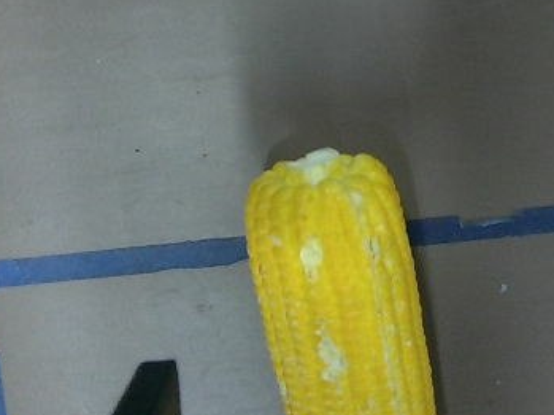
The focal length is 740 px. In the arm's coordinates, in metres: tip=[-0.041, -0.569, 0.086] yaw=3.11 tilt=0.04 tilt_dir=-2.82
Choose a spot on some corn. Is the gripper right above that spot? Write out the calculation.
Corn: at (330, 263)
Where the gripper would land: (377, 288)
Error right in the image: about -0.013 m
Error up in the image: about 0.009 m
Image right, in the arm's axes = (cos(yaw), sin(yaw)) = (cos(3.11), sin(3.11)) = (-1.000, 0.032)
Image up, in the arm's axes = (-sin(yaw), cos(yaw)) = (-0.032, -1.000)
Move = error right * image right + error up * image up = -0.013 * (-1.000, 0.032) + 0.009 * (-0.032, -1.000) = (0.013, -0.009) m
New position = tip + move = (-0.041, -0.569) + (0.013, -0.009) = (-0.028, -0.578) m
Distance to move = sqrt(0.013^2 + (-0.009)^2) = 0.016 m
Lined up (within 0.02 m)? 0.016 < 0.02, so yes
